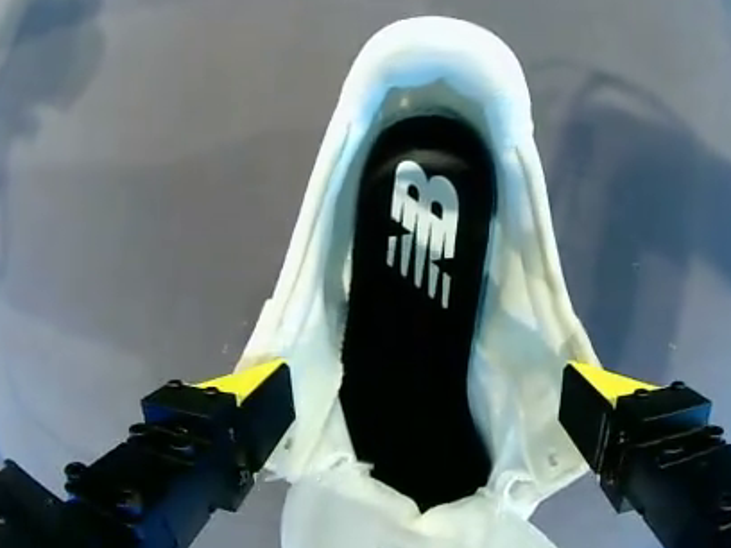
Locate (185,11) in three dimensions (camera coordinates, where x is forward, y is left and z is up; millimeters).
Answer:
(189, 132, 168)

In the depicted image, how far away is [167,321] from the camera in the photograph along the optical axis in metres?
0.21

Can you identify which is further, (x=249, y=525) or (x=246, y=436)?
(x=249, y=525)

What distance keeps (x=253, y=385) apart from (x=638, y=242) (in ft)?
0.72

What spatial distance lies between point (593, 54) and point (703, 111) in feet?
0.33

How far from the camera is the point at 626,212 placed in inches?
7.20

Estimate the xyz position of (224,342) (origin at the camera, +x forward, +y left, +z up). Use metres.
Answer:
(0.208, 0.083, -0.041)

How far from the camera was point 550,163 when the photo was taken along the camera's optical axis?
184 millimetres

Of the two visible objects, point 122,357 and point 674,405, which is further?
point 122,357

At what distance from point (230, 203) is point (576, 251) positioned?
19.6 cm

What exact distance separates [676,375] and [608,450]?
0.667 ft

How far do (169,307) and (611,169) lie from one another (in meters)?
0.28

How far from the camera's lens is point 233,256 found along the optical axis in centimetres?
20.2

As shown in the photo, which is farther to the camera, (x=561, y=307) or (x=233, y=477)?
(x=561, y=307)

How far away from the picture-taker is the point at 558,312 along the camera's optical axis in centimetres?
10.4

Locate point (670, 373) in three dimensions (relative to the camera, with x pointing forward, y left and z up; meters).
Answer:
(0.192, -0.205, -0.078)

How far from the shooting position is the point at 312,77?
0.19m

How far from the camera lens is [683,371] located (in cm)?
19.1

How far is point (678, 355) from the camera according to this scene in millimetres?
190

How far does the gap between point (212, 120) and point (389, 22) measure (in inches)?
4.64

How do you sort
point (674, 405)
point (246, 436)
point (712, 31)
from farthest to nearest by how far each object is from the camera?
1. point (712, 31)
2. point (246, 436)
3. point (674, 405)

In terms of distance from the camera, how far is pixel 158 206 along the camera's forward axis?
0.20 meters

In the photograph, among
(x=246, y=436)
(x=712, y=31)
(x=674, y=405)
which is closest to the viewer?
(x=674, y=405)
